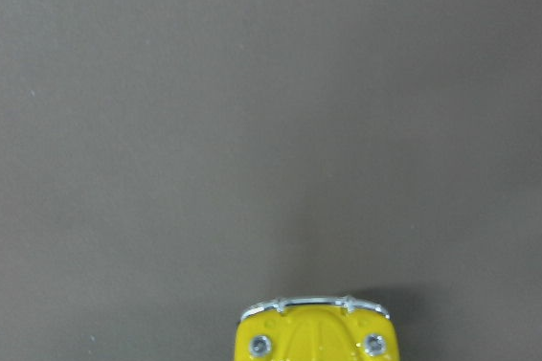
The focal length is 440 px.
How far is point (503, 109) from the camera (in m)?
0.165
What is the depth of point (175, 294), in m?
0.174
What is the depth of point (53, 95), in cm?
15.8
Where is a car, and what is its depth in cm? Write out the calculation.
Location: (311, 353)
Opposite edges: (235, 353), (398, 353)
Size in the image = 398 - 235 = 163 px
Physical size ~ 4.8 cm
Depth = focal length * physical size / size in the image = 440 * 4.8 / 163 = 13.0 cm
